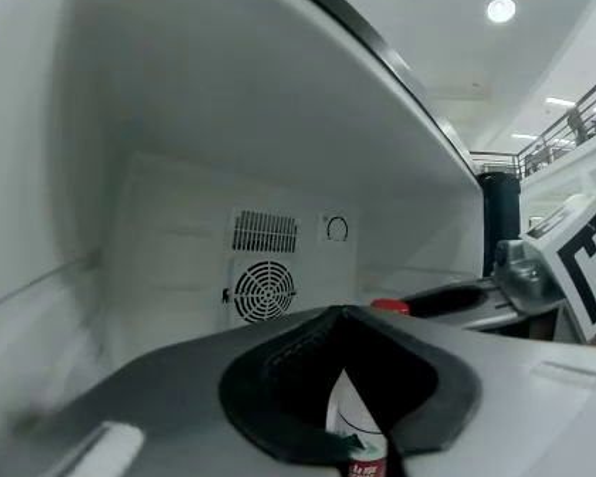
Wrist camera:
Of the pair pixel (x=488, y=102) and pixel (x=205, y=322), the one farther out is pixel (x=488, y=102).
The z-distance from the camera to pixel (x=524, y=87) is 9 feet.
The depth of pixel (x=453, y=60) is 11 feet.
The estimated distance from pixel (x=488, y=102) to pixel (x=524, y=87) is 4 feet.
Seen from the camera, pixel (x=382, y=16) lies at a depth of 9 feet.
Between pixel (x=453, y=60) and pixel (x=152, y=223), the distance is 22 feet.
